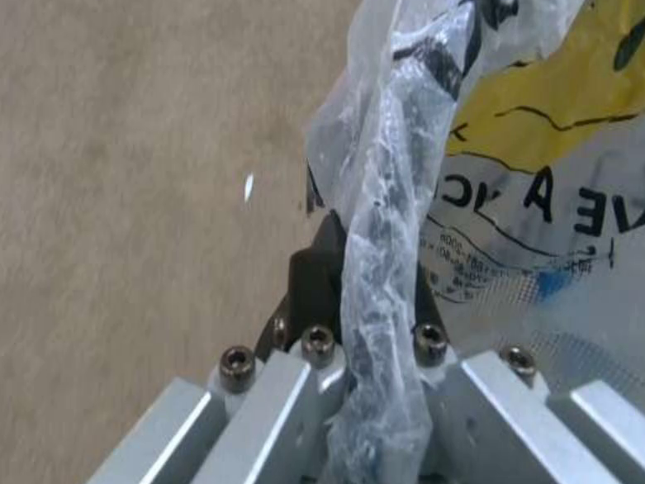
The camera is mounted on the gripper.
**Question:** Where along the depth axis is the bag seen at 377,219, counting from the camera, in centimetres? Answer in JSON.
**Answer:** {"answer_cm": 10.2}

**Question:** Please determine how far apart the bag seen at 377,219 and the spot at pixel 267,125 are. Measure in centimetres. Answer in JSON.
**Answer:** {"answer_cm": 44.0}

**Question:** The spot at pixel 64,217: how much farther than the spot at pixel 398,253, in centimetres? Answer in JSON.
**Answer:** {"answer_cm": 33.2}

**Question:** Okay, how far behind the spot at pixel 473,293 does the spot at pixel 63,309 sit, in centimetres? Answer in JSON.
**Answer:** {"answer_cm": 16.6}

**Question:** Where along the depth axis is the spot at pixel 628,211, counting from the camera, in centimetres? Answer in JSON.
**Answer:** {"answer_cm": 18.0}

**Question:** How far from the camera would you say the spot at pixel 267,125 is, in centimetres? Answer in JSON.
**Answer:** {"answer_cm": 52.1}

**Question:** The spot at pixel 627,296 — depth, in centimetres? Answer in JSON.
**Answer:** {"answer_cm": 19.3}

